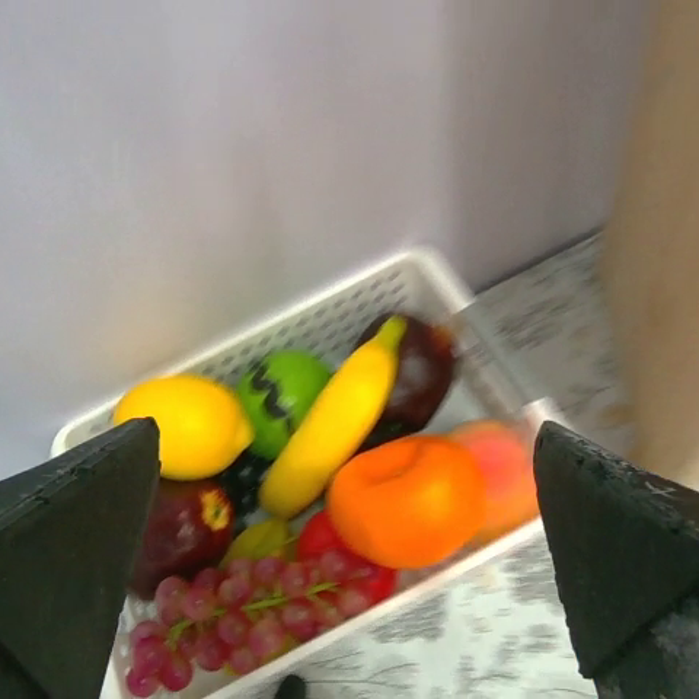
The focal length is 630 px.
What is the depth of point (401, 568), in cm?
32.9
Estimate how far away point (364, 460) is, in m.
0.35
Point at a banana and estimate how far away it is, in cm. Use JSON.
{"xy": [332, 423], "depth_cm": 36.2}
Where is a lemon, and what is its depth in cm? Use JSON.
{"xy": [185, 423], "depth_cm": 37.7}
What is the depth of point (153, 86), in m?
0.28
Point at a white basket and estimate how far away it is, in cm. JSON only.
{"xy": [341, 309], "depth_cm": 45.4}
